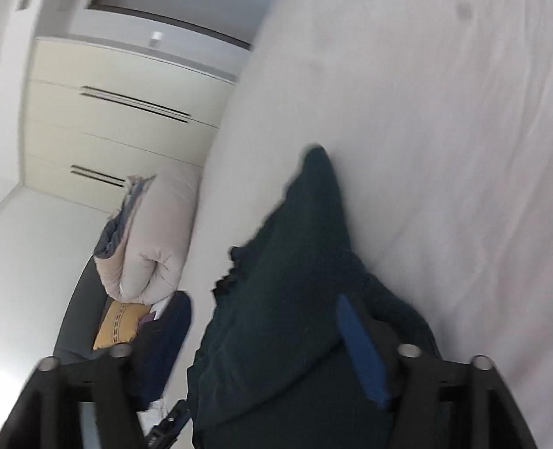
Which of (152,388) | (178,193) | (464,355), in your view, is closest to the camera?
(152,388)

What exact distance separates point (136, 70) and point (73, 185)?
1458 millimetres

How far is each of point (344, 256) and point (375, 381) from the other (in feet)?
0.428

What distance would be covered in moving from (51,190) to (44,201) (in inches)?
6.00

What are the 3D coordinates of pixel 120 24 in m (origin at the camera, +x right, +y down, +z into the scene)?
(-1.371, -1.789, 1.634)

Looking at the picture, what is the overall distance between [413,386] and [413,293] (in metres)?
0.091

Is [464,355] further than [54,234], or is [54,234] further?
[54,234]

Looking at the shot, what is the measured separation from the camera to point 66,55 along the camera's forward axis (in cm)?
134.0

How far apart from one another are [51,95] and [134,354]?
8.691ft

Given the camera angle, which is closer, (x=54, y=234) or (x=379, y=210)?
(x=379, y=210)

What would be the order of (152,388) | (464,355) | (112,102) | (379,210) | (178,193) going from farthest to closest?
(112,102) → (178,193) → (379,210) → (464,355) → (152,388)

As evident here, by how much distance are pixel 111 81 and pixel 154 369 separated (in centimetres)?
226.2

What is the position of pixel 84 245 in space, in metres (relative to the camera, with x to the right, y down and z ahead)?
(-1.868, 0.210, 2.182)

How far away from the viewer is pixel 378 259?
172mm

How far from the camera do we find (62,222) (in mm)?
2191

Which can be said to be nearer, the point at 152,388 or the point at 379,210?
the point at 152,388

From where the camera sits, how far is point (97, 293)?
1620 mm

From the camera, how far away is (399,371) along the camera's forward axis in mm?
66

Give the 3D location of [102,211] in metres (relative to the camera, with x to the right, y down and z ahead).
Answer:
(-1.882, -0.147, 2.514)

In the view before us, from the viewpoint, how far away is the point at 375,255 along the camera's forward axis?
176mm

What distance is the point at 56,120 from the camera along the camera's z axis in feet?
5.612

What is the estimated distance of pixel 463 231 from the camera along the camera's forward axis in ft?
0.379

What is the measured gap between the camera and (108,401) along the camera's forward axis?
5.2 centimetres
